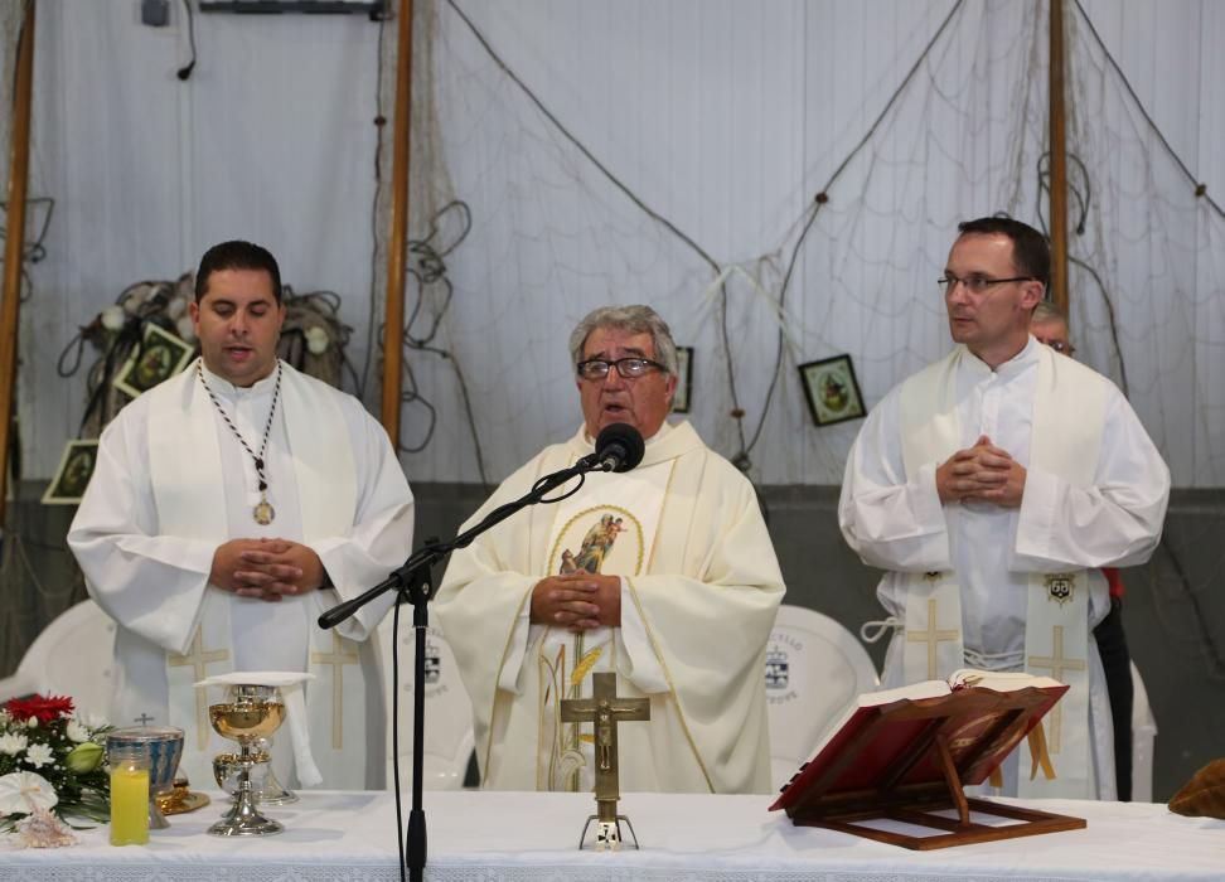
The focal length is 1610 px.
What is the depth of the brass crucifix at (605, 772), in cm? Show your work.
Edge pixels: (605, 672), (605, 849)
True size parallel to the image plane ~ 35.6 cm
Apparent size = 849 - 672 = 177 px
Depth = focal length * true size / apparent size = 1610 * 35.6 / 177 = 323.8 cm
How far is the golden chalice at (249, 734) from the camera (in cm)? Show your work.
Edge pixels: (247, 684), (245, 835)
True size parallel to the image plane ~ 31.0 cm
Apparent size = sqrt((247 - 245)**2 + (835 - 684)**2) = 151 px
Depth = focal length * true size / apparent size = 1610 * 31.0 / 151 = 330.5 cm
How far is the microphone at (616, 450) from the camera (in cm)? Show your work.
Edge pixels: (594, 447), (645, 447)
True size parallel to the image plane ~ 10.1 cm
Apparent size = 645 - 594 = 51 px
Depth = focal length * true size / apparent size = 1610 * 10.1 / 51 = 318.8 cm
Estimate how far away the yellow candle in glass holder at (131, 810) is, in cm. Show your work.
Edge pixels: (129, 764), (129, 845)
True size parallel to the image plane ~ 16.0 cm
Apparent size = 845 - 764 = 81 px
Depth = focal length * true size / apparent size = 1610 * 16.0 / 81 = 318.0 cm
